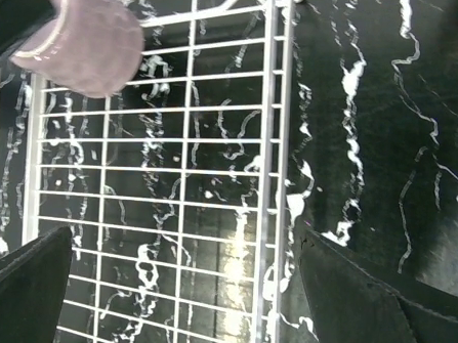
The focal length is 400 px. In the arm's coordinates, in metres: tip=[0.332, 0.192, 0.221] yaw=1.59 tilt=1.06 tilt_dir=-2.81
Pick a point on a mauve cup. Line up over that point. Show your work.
Mauve cup: pixel (86, 50)
Where the gripper would land: (268, 236)
Error right in the picture ≈ -0.136 m
Error up in the picture ≈ 0.142 m
Picture right, in the arm's axes = (cos(yaw), sin(yaw)) = (cos(1.59), sin(1.59)) = (-0.019, 1.000)
Picture up, in the arm's axes = (-sin(yaw), cos(yaw)) = (-1.000, -0.019)
Move = error right * picture right + error up * picture up = -0.136 * (-0.019, 1.000) + 0.142 * (-1.000, -0.019) = (-0.139, -0.139) m
New position = tip + move = (0.332, 0.192) + (-0.139, -0.139) = (0.193, 0.053) m
Distance to move = sqrt((-0.139)^2 + (-0.139)^2) = 0.197 m
Already lined up (within 0.02 m)? 0.197 >= 0.02, so no
